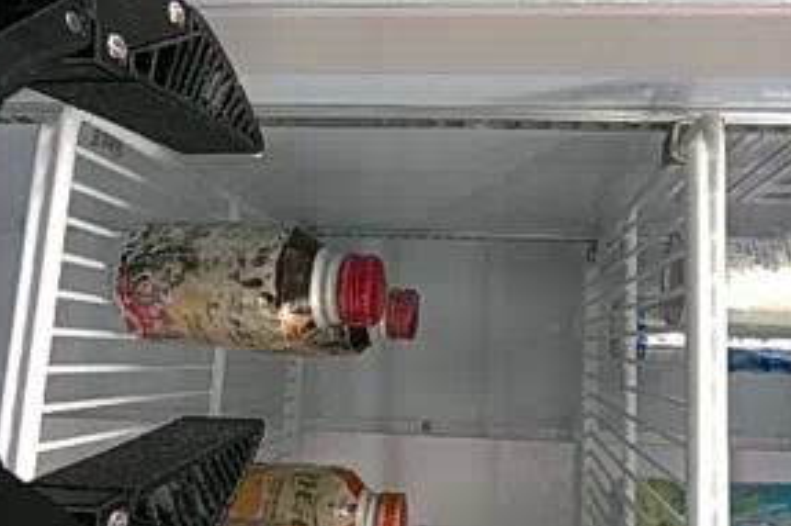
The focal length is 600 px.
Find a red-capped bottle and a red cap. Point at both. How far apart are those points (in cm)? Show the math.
Red-capped bottle: at (227, 285), depth ≈ 29.2 cm
Red cap: at (365, 276), depth ≈ 30.4 cm
Difference across the image ≈ 6.6 cm
Depth difference = 30.4 - 29.2 = 1.2 cm
Straight-line distance = sqrt(difference across the image^2 + depth difference^2) = sqrt(6.6^2 + 1.2^2) = 6.7 cm
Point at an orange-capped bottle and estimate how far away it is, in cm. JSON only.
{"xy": [315, 497], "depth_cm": 40.3}
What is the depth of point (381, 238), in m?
0.590
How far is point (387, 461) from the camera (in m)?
0.564
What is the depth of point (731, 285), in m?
0.265
